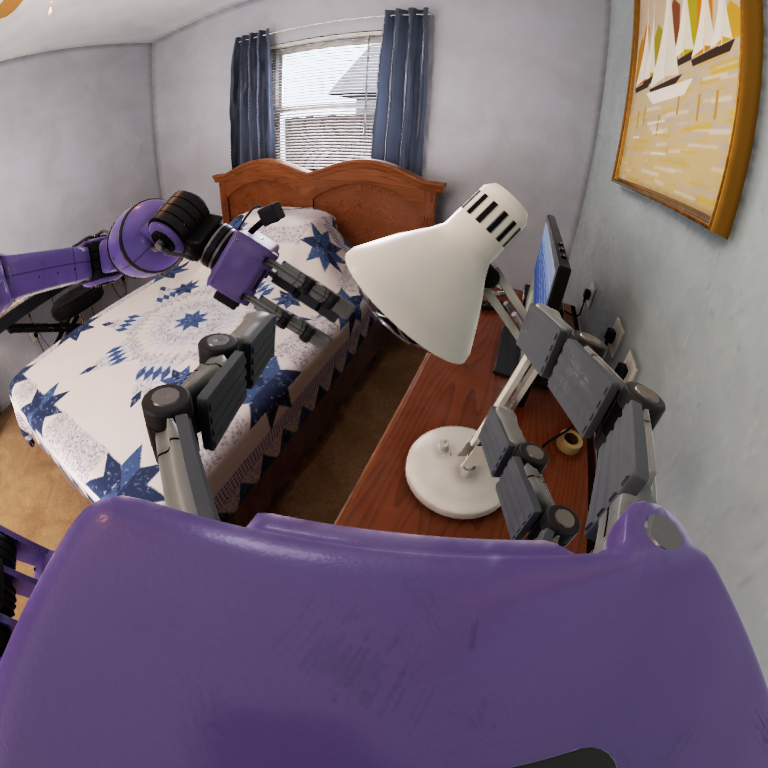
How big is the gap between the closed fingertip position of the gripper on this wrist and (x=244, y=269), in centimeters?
33.2

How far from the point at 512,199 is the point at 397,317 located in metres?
0.168

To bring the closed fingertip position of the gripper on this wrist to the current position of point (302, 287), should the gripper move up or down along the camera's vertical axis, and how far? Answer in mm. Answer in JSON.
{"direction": "up", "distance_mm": 112}

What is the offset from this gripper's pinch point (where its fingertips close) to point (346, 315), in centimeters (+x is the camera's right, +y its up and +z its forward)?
(-5.2, 8.2, 31.2)

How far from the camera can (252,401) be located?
42.73 inches

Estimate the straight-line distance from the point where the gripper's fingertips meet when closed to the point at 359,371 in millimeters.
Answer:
1761

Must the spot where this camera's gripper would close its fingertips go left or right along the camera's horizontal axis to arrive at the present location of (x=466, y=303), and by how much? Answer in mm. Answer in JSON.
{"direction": "right", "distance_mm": 78}

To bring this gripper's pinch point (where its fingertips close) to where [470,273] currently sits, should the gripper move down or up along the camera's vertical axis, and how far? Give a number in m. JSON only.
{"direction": "up", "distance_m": 0.102}

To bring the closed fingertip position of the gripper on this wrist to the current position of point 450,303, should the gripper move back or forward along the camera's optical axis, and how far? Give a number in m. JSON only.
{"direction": "forward", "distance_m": 0.185}

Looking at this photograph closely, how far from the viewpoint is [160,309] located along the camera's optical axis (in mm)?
1537

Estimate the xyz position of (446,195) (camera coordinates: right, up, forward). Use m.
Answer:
(0.360, 1.087, 1.851)

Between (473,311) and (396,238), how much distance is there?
0.109 m

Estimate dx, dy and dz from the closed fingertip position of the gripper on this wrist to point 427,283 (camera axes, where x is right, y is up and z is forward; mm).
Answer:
(37, 86, 176)

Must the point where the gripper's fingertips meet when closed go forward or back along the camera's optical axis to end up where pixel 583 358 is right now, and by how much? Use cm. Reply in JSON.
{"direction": "back", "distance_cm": 4.6}

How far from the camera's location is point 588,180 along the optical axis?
1.477 m

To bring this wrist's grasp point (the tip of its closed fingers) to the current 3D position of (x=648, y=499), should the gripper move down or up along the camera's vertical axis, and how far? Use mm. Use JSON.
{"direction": "down", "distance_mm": 29}

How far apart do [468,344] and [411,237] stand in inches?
4.99

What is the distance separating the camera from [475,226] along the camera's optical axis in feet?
1.056

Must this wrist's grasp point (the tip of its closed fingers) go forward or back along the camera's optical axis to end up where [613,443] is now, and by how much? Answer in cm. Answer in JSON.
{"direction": "back", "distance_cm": 7.1}

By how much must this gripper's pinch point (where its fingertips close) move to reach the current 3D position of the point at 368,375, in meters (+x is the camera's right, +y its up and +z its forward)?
(-0.095, 0.043, 1.973)
